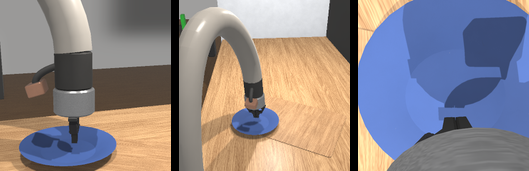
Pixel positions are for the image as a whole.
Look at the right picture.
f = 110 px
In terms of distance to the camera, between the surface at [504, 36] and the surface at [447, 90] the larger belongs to the surface at [447, 90].
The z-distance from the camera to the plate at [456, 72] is 0.116 metres.
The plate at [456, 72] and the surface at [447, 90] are 0.022 metres apart.
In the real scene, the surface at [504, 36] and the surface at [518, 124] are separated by 0.092 metres, point to point.
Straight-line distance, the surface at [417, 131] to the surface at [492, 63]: 0.114 metres.
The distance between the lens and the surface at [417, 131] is 0.136 metres.
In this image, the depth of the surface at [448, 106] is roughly 0.127 metres.
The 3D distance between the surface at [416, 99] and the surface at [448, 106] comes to 0.036 metres.
